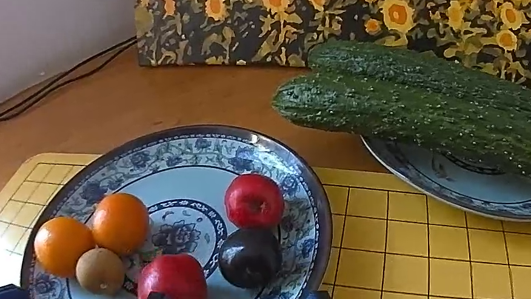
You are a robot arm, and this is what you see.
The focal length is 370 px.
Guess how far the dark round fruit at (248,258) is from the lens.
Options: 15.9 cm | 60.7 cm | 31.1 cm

15.9 cm

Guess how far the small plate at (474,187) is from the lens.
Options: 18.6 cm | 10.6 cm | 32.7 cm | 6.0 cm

18.6 cm

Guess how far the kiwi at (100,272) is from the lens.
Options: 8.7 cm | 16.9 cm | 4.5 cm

16.9 cm

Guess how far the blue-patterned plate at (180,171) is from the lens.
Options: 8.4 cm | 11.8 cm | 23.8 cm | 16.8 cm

23.8 cm

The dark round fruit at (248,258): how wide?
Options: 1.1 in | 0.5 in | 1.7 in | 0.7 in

1.1 in

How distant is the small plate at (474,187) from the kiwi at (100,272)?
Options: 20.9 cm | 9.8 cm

20.9 cm

